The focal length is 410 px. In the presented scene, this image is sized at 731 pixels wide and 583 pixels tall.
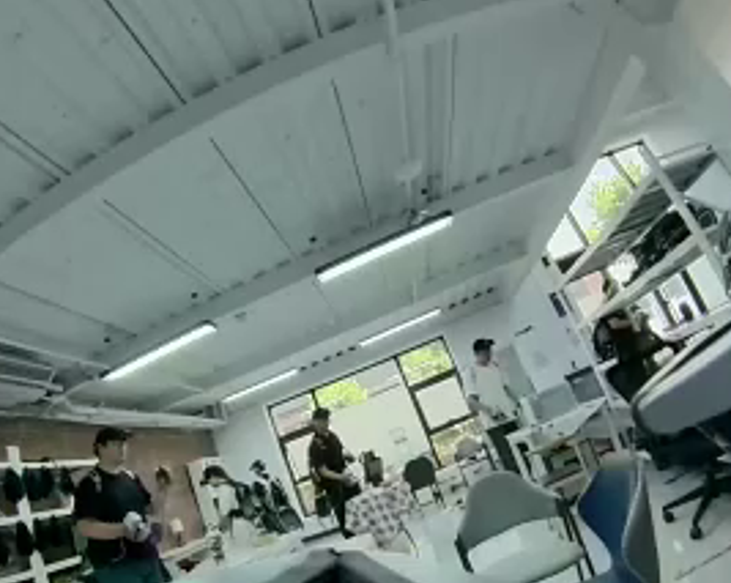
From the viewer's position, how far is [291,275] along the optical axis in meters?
3.84

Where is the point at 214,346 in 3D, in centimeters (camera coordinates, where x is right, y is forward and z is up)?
(-179.2, 468.7, -63.4)

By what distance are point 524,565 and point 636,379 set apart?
1676 mm

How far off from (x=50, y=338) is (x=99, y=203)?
1.85 m

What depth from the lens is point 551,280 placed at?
5454 mm

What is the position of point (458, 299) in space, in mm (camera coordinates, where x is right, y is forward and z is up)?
(1188, 5248, -95)

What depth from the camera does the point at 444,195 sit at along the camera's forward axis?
3895 mm

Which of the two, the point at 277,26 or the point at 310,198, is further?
the point at 310,198

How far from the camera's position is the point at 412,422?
15.764 ft

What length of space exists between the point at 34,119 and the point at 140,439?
451.1cm

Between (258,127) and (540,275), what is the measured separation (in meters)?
4.42

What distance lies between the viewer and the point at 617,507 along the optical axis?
1.12 m

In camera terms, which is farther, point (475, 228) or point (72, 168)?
point (475, 228)

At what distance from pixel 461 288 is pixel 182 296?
3215mm

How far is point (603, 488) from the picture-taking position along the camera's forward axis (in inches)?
47.17

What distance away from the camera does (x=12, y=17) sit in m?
1.18

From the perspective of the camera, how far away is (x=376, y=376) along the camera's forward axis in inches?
196.96

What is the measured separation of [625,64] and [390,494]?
4.23 metres

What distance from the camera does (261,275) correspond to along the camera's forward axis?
3861mm

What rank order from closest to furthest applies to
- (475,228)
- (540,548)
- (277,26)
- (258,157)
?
1. (540,548)
2. (277,26)
3. (258,157)
4. (475,228)

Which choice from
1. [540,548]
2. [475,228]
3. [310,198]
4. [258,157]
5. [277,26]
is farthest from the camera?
[475,228]

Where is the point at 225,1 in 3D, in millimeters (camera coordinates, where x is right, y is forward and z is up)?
(-586, 1602, 1297)

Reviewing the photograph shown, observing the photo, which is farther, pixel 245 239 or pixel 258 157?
pixel 245 239
